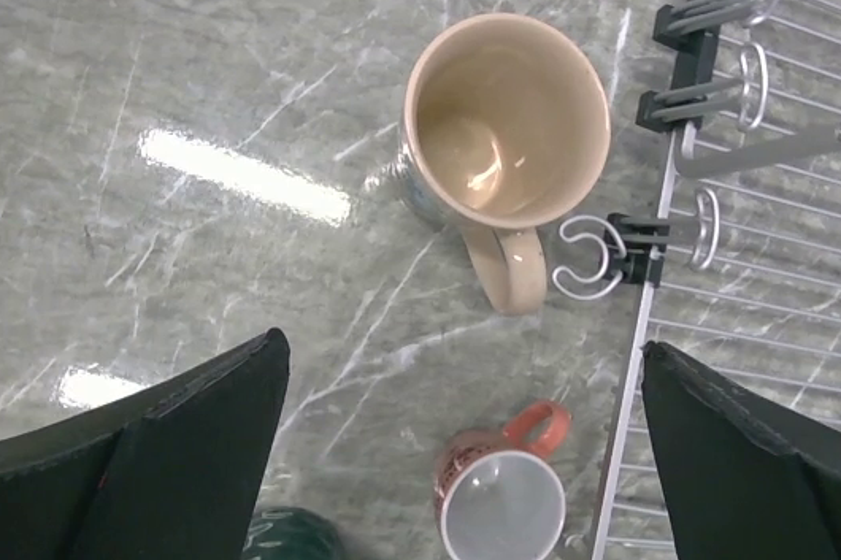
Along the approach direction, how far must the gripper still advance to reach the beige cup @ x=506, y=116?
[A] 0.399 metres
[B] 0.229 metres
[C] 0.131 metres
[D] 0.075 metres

B

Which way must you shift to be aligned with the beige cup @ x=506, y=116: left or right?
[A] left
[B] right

B

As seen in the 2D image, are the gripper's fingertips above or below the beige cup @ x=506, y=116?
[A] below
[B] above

A

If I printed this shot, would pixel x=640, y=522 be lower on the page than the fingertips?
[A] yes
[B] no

A

